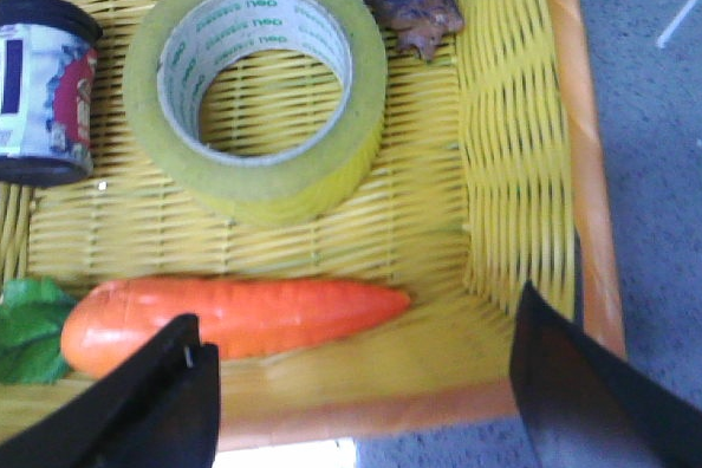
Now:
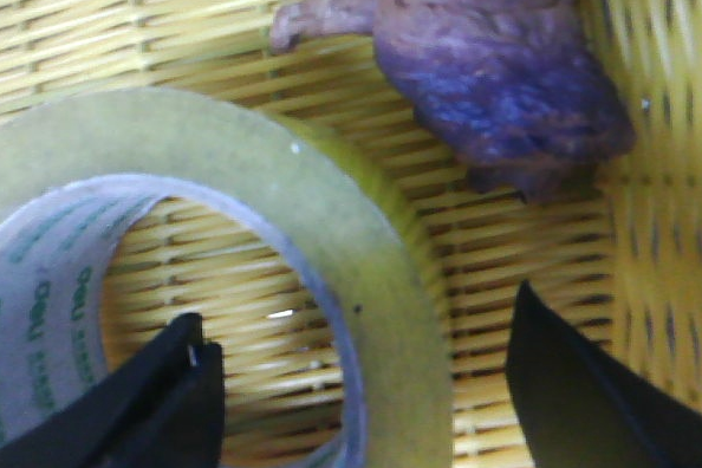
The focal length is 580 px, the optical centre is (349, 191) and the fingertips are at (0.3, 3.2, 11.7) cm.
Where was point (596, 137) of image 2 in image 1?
[446, 14]
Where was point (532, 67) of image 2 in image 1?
out of view
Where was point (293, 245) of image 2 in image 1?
[329, 11]
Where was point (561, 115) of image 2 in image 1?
out of view
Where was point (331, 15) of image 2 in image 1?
out of view
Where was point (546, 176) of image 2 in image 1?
[429, 40]
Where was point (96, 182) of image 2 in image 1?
out of view
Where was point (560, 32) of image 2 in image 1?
out of view
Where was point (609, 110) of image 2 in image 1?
[452, 5]
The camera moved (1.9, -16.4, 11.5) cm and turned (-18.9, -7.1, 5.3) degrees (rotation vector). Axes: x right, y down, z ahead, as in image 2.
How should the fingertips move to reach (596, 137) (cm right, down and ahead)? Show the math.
In image 1: (446, 14)
Lens distortion: small
Corrected for the turn = (446, 14) rotated by (18.9, 7.1, -5.3) degrees = (517, -253)
Parallax in y = -253 − 137 = -390 px
Pixels from centre = -253 − 191 = -444 px
Depth = (focal length × move down − pixels from centre × move ahead) / parallax = (580 × (-16.4) − (-444) × 11.5) / (-390) = (-9512 − (-5106)) / (-390) = -4406 / (-390) = 11.3 cm
Right of the camera = (x − centre x) × depth / focal length = (596 − 349) × 11.3 / 580 = 4.8 cm
Down from the camera = (y − centre y) × depth / focal length = (137 − 191) × 11.3 / 580 = -1.1 cm
Offset = (right, down, depth) − fingertips = (4.8, -1.1, 11.3) − (0.3, 3.2, 11.7) = (4.5, -4.3, -0.4) cm
Would closing now pinch that exact spot? no
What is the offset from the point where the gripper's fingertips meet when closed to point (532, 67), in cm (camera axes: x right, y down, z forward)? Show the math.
In image 1: out of view, so can't triangulate
Depth ≈ 10.7 cm
Right of the camera = (x − centre x) × depth / focal length = (532 − 349) × 10.7 / 580 = 3.4 cm
Down from the camera = (y − centre y) × depth / focal length = (67 − 191) × 10.7 / 580 = -2.3 cm
Offset = (right, down, depth) − fingertips = (3.4, -2.3, 10.7) − (0.3, 3.2, 11.7) = (3.1, -5.5, -1.0) cm
Would closing now pinch that exact spot? no
